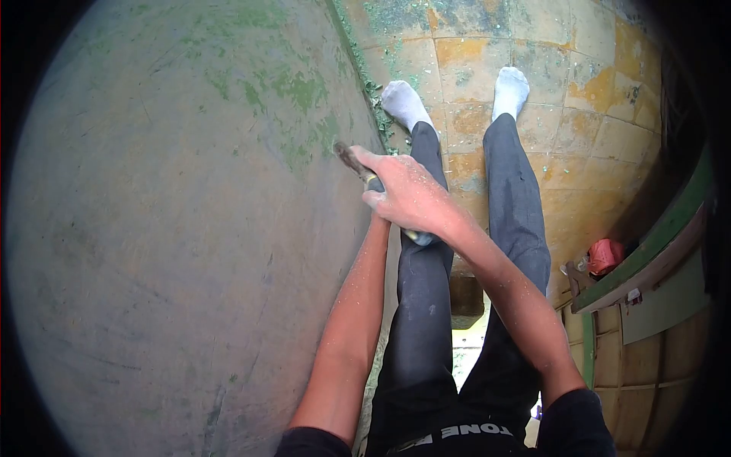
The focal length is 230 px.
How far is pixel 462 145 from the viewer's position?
0.67 metres

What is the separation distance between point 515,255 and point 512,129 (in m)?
0.32

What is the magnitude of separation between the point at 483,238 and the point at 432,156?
384mm

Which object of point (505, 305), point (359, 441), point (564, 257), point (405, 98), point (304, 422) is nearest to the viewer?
point (304, 422)

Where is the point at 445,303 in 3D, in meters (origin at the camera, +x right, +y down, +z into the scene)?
(0.169, 0.131, 0.446)

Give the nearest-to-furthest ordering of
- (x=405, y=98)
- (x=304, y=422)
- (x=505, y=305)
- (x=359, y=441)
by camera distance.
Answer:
(x=304, y=422) → (x=505, y=305) → (x=359, y=441) → (x=405, y=98)

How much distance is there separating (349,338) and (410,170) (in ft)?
0.65

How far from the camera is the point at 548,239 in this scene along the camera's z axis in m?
1.06

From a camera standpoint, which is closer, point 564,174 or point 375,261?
point 375,261

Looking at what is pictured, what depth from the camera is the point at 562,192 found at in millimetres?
714

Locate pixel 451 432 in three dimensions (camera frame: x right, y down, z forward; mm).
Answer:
(83, 181, 152)

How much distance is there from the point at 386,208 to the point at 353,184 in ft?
0.59

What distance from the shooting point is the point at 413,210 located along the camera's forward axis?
0.756ft

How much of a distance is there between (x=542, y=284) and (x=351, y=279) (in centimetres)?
34.9

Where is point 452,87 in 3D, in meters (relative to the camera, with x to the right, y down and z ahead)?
(0.239, -0.408, 0.496)

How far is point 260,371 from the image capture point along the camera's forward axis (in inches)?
6.70

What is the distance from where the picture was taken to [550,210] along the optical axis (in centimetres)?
83.0

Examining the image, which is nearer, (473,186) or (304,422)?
(304,422)

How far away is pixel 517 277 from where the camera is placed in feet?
0.70

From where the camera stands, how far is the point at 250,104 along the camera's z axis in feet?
0.55

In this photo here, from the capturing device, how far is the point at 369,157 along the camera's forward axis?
0.27 m

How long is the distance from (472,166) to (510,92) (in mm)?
336
